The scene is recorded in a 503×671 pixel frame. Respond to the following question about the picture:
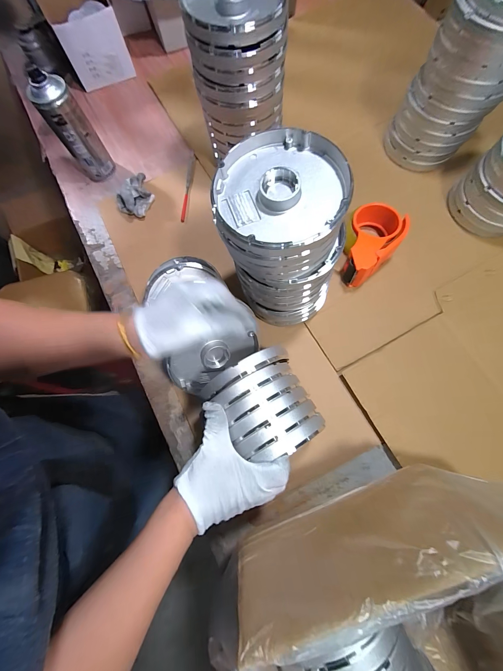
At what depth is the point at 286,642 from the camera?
19.7 cm

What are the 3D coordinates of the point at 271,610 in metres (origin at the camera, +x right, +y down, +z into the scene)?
(0.017, 0.225, 0.219)

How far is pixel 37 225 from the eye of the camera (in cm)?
98.3

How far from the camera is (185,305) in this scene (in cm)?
26.6

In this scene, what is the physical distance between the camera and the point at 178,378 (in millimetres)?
397

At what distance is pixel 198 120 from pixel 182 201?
20.5 centimetres

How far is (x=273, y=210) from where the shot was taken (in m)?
0.272

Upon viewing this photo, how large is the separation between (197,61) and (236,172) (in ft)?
0.722

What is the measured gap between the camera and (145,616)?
0.713 ft

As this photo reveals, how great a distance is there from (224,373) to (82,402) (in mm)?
312

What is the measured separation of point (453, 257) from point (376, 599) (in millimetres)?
519

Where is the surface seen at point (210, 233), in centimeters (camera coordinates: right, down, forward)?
(-7.5, -18.9, 49.5)

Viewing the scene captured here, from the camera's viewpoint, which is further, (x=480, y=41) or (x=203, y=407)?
(x=480, y=41)

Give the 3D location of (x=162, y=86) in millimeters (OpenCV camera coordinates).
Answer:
(-205, -575, 620)

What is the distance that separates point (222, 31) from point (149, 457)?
63.2 centimetres

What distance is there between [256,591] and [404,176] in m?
0.703

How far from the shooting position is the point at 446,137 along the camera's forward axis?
18.27 inches

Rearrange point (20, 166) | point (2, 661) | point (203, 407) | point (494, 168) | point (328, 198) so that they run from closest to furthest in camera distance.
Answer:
point (2, 661) < point (328, 198) < point (203, 407) < point (494, 168) < point (20, 166)

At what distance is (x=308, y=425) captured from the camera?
0.316 metres

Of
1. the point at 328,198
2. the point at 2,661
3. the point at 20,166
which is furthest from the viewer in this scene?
the point at 20,166

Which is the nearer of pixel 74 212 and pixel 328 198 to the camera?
pixel 328 198

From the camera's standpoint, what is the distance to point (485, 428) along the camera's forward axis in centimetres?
42.9

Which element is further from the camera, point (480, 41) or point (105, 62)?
point (105, 62)
